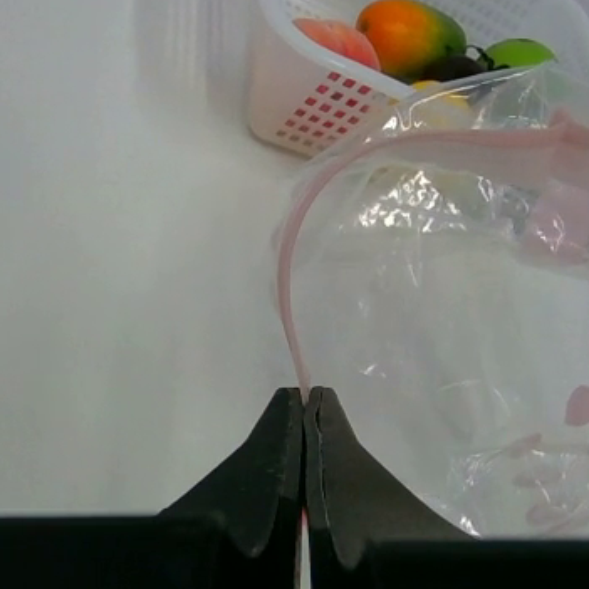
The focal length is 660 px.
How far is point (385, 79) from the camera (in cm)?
37.5
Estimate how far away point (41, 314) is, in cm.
31.4
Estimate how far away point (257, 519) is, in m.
0.078
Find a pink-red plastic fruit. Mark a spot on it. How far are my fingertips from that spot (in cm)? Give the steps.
Where the fingertips would meet: at (304, 406), depth ≈ 14.9 cm
Pink-red plastic fruit: at (338, 36), depth ≈ 41.7 cm
Forward = object depth - fingertip depth = 41.7 - 14.9 = 26.8 cm
Right of the fingertips ≈ 2.3 cm
Down from the fingertips ≈ -20.2 cm
Straight-line distance = √(forward² + right² + down²) = √(26.8² + 2.3² + (-20.2)²) = 33.6 cm
